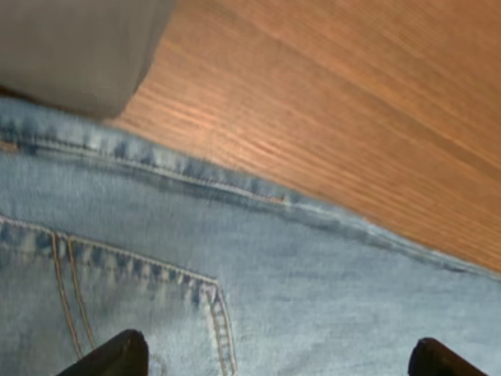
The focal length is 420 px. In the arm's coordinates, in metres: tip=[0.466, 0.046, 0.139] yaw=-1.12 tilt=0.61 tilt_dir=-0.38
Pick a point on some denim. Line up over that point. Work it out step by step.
Denim: at (64, 236)
Going straight down, the gripper lands at: (161, 257)
Error right in the picture ~ -0.044 m
Error up in the picture ~ 0.014 m
Picture right, in the arm's axes = (cos(yaw), sin(yaw)) = (cos(-1.12), sin(-1.12)) = (0.436, -0.900)
Picture up, in the arm's axes = (-sin(yaw), cos(yaw)) = (0.900, 0.436)
Move = error right * picture right + error up * picture up = -0.044 * (0.436, -0.900) + 0.014 * (0.900, 0.436) = (-0.007, 0.046) m
Target = tip + move = (0.466, 0.046) + (-0.007, 0.046) = (0.459, 0.092) m
Distance to move = sqrt((-0.007)**2 + 0.046**2) = 0.047 m
Already lined up (within 0.02 m)? 0.047 >= 0.02, so no
